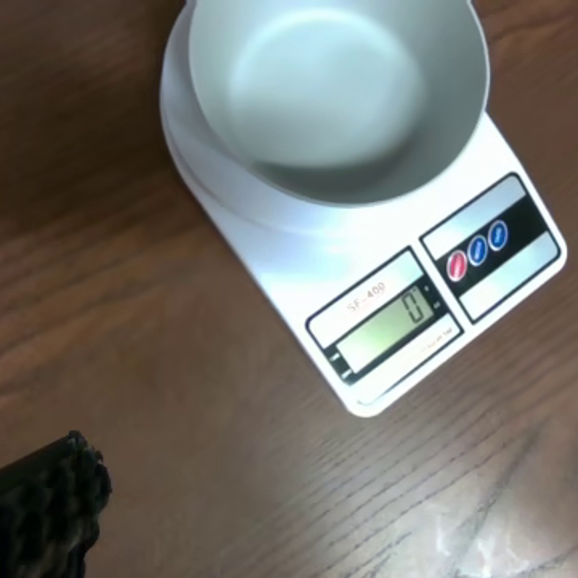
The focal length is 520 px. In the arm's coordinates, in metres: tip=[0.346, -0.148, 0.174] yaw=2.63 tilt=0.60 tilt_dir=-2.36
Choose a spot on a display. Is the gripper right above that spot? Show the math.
Display: pixel (386, 326)
Spot straight below the gripper: (287, 393)
Error right in the picture ≈ 0.048 m
Error up in the picture ≈ 0.035 m
Picture right, in the arm's axes = (cos(yaw), sin(yaw)) = (cos(2.63), sin(2.63)) = (-0.872, 0.490)
Picture up, in the arm's axes = (-sin(yaw), cos(yaw)) = (-0.490, -0.872)
Move = error right * picture right + error up * picture up = 0.048 * (-0.872, 0.490) + 0.035 * (-0.490, -0.872) = (-0.059, -0.007) m
Target = tip + move = (0.346, -0.148) + (-0.059, -0.007) = (0.287, -0.155) m
Length of the move = sqrt((-0.059)^2 + (-0.007)^2) = 0.059 m
Lined up (within 0.02 m)? 0.059 >= 0.02, so no
